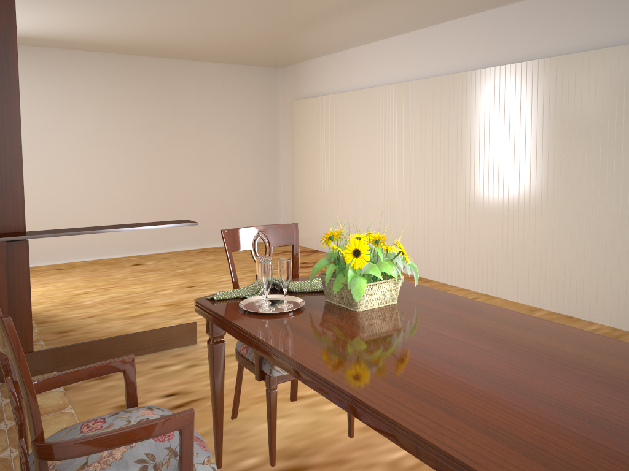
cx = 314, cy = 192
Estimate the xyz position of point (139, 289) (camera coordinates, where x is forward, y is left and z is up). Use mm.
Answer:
(5009, 1618, -897)

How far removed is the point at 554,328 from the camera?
4.72ft

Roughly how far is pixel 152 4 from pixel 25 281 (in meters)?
2.48

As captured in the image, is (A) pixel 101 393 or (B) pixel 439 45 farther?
(B) pixel 439 45

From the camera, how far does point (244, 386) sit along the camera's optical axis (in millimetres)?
2884

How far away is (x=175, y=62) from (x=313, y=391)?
5.18 m

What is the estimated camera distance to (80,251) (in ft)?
21.0

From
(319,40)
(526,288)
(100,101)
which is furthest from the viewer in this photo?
(100,101)

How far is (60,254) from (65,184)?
2.66ft

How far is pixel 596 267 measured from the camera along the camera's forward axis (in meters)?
3.89

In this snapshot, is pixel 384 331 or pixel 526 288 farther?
pixel 526 288

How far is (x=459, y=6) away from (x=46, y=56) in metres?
4.49

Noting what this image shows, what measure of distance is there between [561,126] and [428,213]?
158 centimetres

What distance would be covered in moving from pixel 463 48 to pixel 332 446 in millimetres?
3759

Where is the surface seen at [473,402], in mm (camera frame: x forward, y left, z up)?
(1018, -299, -394)

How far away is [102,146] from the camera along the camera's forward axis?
254 inches

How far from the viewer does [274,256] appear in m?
6.55

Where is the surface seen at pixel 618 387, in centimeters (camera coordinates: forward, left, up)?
(108, -60, -39)

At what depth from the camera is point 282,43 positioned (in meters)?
6.00

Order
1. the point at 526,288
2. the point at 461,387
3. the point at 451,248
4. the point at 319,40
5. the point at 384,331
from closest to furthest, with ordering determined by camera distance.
the point at 461,387 → the point at 384,331 → the point at 526,288 → the point at 451,248 → the point at 319,40

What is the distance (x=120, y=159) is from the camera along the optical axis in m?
6.58

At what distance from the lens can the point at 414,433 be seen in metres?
0.91

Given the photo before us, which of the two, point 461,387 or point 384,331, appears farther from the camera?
point 384,331
